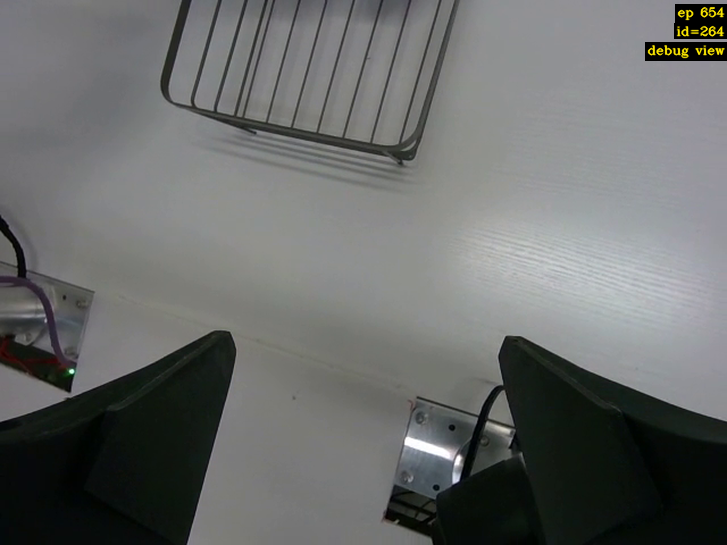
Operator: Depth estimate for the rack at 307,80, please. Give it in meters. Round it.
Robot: Around 0.49m.
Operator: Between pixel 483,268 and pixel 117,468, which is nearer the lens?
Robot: Looks like pixel 117,468.
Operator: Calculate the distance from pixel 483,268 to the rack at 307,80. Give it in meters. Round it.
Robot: My estimate is 0.28m.
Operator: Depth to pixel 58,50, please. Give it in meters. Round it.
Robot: The camera is 0.58m from pixel 58,50.
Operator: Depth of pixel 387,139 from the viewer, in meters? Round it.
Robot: 0.46m, roughly.
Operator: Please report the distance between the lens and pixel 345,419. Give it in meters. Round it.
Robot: It's 0.46m away.
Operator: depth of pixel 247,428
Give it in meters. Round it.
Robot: Maybe 0.48m.
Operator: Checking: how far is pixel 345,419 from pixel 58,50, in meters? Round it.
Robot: Looks like 0.60m.
